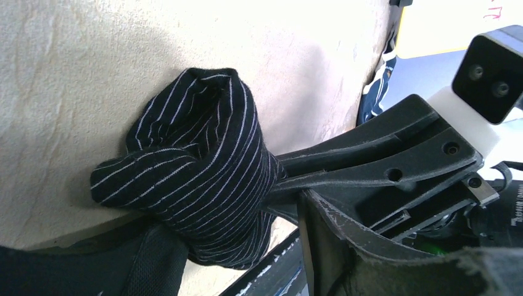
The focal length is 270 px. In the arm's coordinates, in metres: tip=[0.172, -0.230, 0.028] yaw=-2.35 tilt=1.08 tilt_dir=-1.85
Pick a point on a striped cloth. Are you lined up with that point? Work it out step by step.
Striped cloth: pixel (195, 175)
Where the gripper would land, going straight down: (212, 181)
Offset right in the picture ≈ -0.044 m
Offset up in the picture ≈ 0.033 m
Picture right, in the arm's axes = (cos(yaw), sin(yaw)) = (cos(-2.35), sin(-2.35)) = (-0.703, -0.711)
Picture up, in the arm's axes = (-sin(yaw), cos(yaw)) = (0.711, -0.703)
Move = offset right · picture right + offset up · picture up = -0.044 · (-0.703, -0.711) + 0.033 · (0.711, -0.703) = (0.054, 0.008) m
New position = tip + move = (0.172, -0.230) + (0.054, 0.008) = (0.226, -0.222) m
Distance to move = √(0.054² + 0.008²) = 0.055 m
Lined up (within 0.02 m)? 0.055 ≥ 0.02, so no
